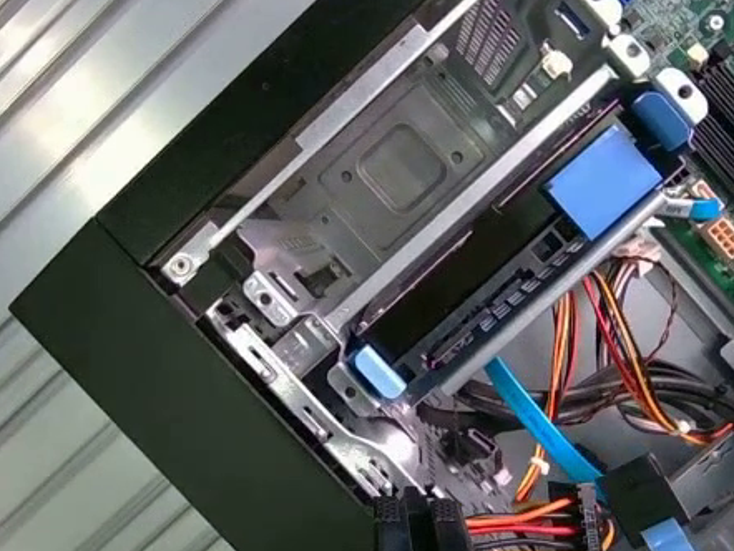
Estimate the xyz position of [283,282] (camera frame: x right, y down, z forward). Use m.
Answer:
(-0.026, 0.002, 0.205)

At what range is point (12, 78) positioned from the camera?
0.348 meters

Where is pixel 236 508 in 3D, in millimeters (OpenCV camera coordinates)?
(-35, 63, 179)

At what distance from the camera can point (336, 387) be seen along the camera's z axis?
7.42 inches

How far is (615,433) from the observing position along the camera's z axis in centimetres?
34.0

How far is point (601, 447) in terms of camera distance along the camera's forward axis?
0.342 metres

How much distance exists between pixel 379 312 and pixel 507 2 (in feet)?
0.362

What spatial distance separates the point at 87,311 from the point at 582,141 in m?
0.143

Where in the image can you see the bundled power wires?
[525,531]

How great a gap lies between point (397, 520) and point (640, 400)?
0.551 ft

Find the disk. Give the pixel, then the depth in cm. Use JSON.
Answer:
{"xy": [500, 302], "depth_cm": 18.9}

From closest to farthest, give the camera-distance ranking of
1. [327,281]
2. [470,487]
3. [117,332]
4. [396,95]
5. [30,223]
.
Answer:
[117,332]
[327,281]
[470,487]
[396,95]
[30,223]

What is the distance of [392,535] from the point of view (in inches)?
5.17

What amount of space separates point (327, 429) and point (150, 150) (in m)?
0.225

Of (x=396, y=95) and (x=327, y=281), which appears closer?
(x=327, y=281)

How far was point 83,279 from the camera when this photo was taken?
0.175 metres

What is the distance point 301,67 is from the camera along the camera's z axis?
166 millimetres

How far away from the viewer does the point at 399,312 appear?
0.623 ft
